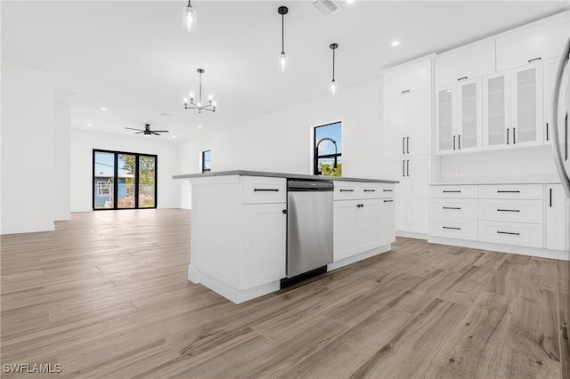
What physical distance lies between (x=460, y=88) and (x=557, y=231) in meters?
2.18

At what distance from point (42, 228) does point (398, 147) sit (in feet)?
21.0

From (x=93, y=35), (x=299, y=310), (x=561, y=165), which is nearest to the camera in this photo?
(x=561, y=165)

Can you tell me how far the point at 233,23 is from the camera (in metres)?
3.37

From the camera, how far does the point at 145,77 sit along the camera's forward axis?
5008 mm

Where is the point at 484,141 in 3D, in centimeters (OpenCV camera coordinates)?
(273, -66, 361)

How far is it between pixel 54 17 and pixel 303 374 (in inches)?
182

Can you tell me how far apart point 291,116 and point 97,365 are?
20.6 ft

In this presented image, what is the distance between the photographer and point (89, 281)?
6.98 ft

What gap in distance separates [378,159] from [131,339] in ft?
15.1

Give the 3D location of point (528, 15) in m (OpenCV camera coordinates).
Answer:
(2.93, -2.09, 3.17)

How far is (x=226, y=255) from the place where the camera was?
184 cm

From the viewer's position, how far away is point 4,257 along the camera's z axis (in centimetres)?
285

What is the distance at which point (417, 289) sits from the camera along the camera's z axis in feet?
6.59

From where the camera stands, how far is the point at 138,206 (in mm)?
10516

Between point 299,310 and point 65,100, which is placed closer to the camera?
point 299,310

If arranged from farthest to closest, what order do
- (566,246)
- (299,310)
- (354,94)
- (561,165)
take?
(354,94) → (566,246) → (299,310) → (561,165)

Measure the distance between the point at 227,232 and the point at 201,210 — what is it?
43cm

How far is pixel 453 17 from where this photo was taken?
323 cm

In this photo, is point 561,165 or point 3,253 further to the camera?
point 3,253

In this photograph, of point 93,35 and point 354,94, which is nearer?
point 93,35

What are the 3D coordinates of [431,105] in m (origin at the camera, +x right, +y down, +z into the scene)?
(2.24, -1.29, 4.04)

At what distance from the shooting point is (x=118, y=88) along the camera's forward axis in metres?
5.54
